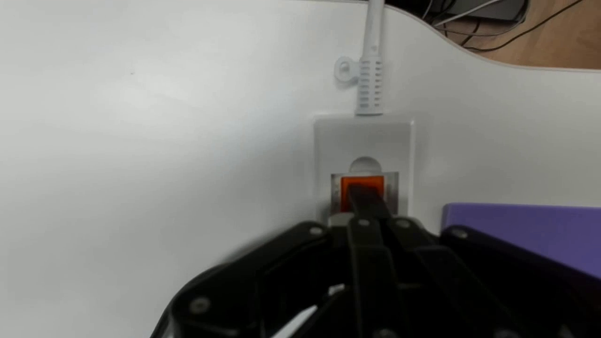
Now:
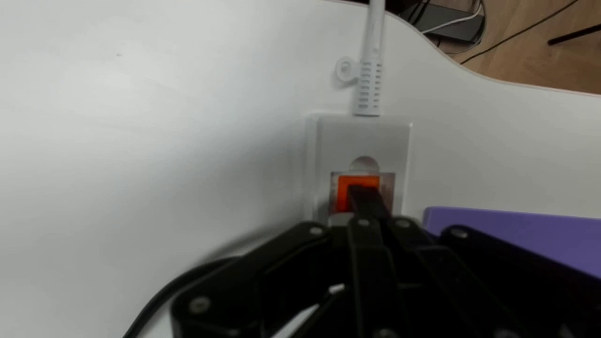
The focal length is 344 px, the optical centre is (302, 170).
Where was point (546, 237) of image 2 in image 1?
[583, 233]
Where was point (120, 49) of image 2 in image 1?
[131, 67]
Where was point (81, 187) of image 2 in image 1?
[106, 197]
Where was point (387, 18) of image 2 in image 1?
[388, 12]
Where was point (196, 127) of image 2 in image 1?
[205, 135]
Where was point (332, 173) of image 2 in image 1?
[333, 175]
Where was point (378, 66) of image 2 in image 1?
[378, 64]
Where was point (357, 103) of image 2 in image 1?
[358, 103]
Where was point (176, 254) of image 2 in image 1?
[194, 257]
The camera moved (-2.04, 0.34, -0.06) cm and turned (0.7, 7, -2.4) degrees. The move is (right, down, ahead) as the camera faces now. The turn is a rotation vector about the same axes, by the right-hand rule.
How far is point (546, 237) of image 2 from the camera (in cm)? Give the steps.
Match in image 1: (583, 233)
Lens distortion: small
Without the rotation = (583, 233) rotated by (-0.7, -7, 2.4) degrees = (517, 242)
Shift in x = 517 - 546 = -29 px
Pixels from centre = 517 - 302 = 215 px
Depth = (focal length · move right - pixels from centre · move ahead) / shift = (344 · (-2.04) - 215 · (-0.06)) / (-29) = (-701.76 - (-12.9)) / (-29) = -688.86 / (-29) = 23.8 cm
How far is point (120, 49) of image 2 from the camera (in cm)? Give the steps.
Match in image 1: (131, 67)
Lens distortion: small
Without the rotation = (131, 67) rotated by (-0.7, -7, 2.4) degrees = (81, 56)
Shift in x = 81 - 120 = -39 px
Pixels from centre = 81 - 302 = -221 px
Depth = (focal length · move right - pixels from centre · move ahead) / shift = (344 · (-2.04) - (-221) · (-0.06)) / (-39) = (-701.76 - 13.26) / (-39) = -715.02 / (-39) = 18.3 cm
